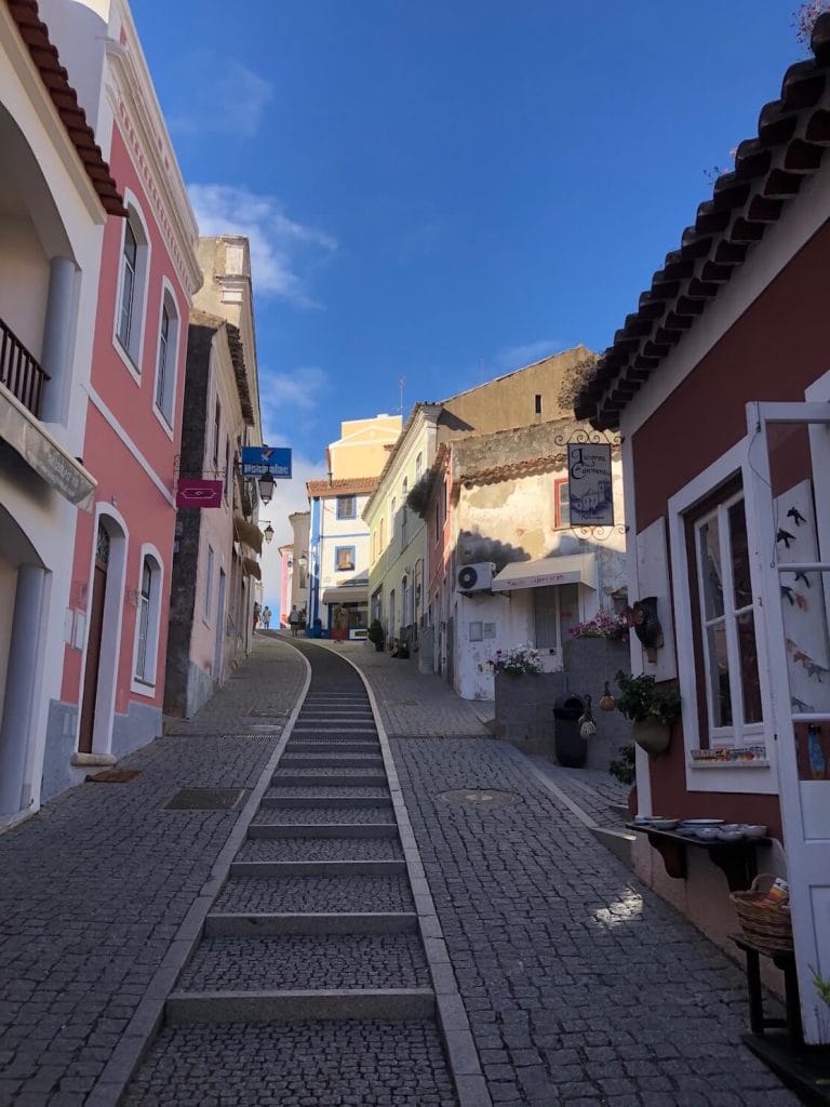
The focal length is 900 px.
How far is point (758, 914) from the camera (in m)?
3.924
